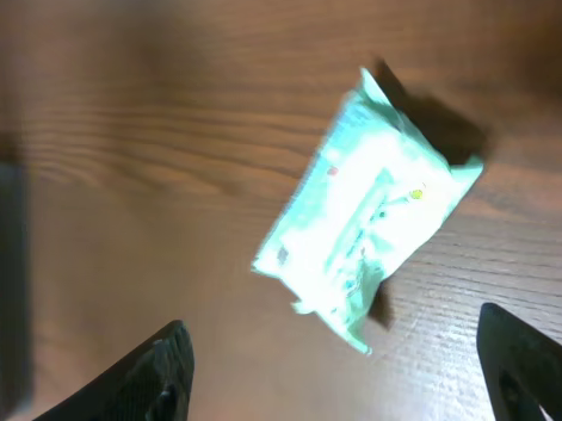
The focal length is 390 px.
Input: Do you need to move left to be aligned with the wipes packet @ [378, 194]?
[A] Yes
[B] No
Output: [B] No
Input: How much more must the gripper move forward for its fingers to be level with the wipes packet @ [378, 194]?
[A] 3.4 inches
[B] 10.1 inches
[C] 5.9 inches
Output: [A] 3.4 inches
